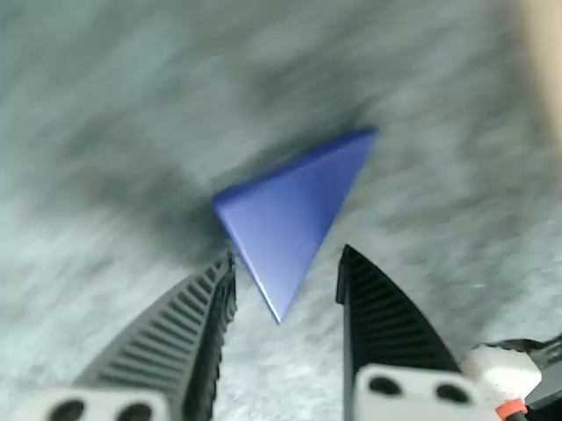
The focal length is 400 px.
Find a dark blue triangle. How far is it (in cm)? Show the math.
Position in the image: (277, 217)
Opposite edges: (244, 183), (329, 227)
Apparent size = √((329 − 244)² + (227 − 183)²) = 96 px
Real size ≈ 2.9 cm
Distance from the camera = focal length × real size ÷ apparent size = 400 × 2.9 ÷ 96 = 12.1 cm
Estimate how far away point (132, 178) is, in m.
0.111
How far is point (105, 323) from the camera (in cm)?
15.0
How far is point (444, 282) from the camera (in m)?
0.184
